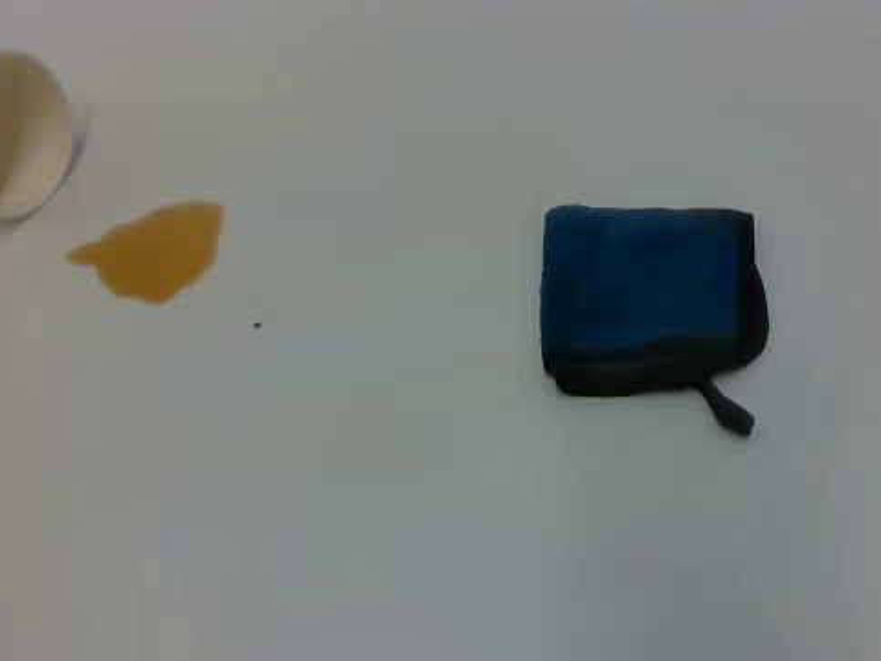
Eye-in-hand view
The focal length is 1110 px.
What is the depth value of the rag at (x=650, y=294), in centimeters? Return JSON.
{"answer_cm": 57.8}
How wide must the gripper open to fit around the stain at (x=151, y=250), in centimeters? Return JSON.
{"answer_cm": 7.2}
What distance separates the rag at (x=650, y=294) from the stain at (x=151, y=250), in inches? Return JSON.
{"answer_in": 10.9}
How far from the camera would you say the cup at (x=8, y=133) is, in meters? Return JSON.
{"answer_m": 0.634}
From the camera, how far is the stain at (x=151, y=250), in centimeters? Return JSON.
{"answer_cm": 62.2}
